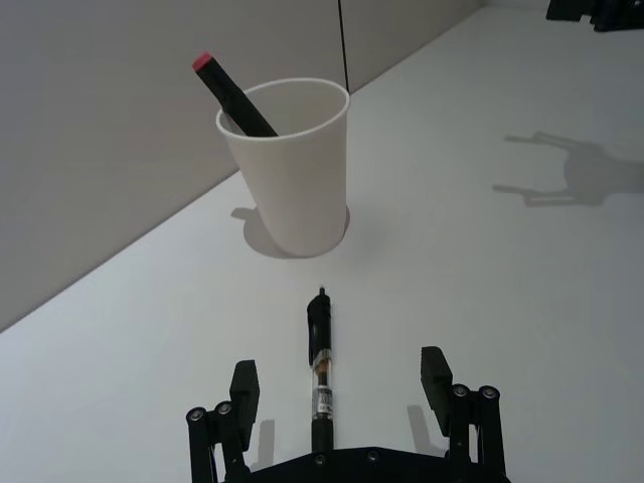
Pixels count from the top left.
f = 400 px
the black pen @ column 318, row 363 z-depth (millimetres): 244
the spot at pixel column 69, row 191/the spot at pixel column 149, row 211 farther from lens: spot at pixel column 149, row 211
the pen holder @ column 291, row 167 depth estimate (millimetres): 252
depth of the spot at pixel column 40, row 92 (millimetres): 275
